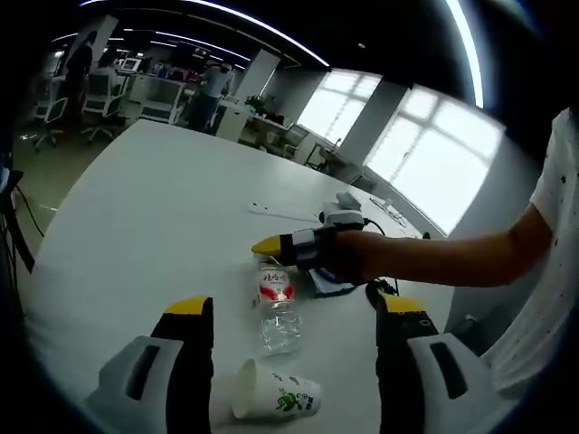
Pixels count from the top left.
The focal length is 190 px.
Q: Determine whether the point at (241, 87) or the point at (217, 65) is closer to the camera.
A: point at (217, 65)
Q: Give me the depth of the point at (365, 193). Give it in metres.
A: 1.65
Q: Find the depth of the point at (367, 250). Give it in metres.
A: 0.27
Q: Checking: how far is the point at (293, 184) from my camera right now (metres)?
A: 0.81
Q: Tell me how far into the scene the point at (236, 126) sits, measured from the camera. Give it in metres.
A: 2.79
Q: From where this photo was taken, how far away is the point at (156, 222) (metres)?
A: 0.28
